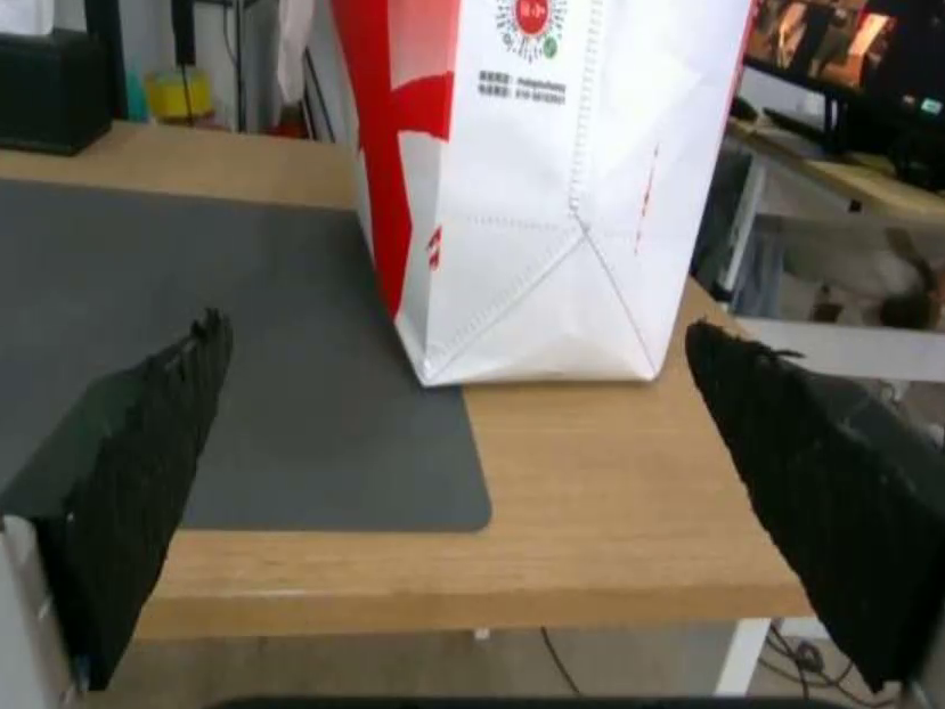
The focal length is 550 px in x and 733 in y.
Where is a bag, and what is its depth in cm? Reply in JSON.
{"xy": [538, 86], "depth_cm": 35.8}
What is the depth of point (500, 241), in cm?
38.2
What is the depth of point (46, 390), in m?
0.361
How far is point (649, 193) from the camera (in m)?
0.396
